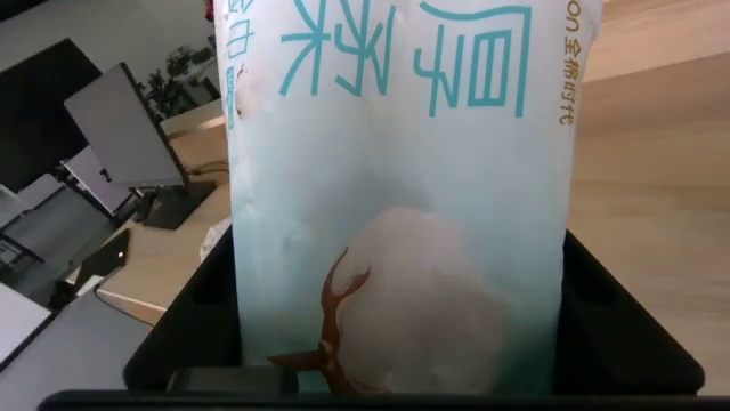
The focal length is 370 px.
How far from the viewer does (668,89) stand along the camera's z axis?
488 millimetres

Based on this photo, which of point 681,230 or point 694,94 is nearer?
point 681,230

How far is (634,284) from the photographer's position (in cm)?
33.3

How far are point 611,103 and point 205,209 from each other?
0.90 meters

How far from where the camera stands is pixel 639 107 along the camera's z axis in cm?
49.1

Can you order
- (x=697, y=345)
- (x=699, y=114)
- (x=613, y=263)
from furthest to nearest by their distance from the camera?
(x=699, y=114) > (x=613, y=263) > (x=697, y=345)

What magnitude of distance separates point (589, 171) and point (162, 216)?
1062 mm

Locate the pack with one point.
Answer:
[399, 206]

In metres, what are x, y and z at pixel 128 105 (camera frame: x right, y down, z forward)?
(-0.557, -0.234, 0.874)

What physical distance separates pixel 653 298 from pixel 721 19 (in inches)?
14.54

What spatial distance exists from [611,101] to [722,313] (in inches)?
13.33

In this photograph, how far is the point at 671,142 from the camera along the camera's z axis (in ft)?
1.40

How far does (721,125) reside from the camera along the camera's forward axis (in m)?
0.41

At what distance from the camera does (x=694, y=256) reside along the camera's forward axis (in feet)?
1.07

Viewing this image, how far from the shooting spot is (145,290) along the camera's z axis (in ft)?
2.66

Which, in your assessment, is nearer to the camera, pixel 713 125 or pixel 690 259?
pixel 690 259

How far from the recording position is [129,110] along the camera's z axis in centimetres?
87.9

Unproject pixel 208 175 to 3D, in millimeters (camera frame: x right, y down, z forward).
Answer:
(-476, -88, 1137)
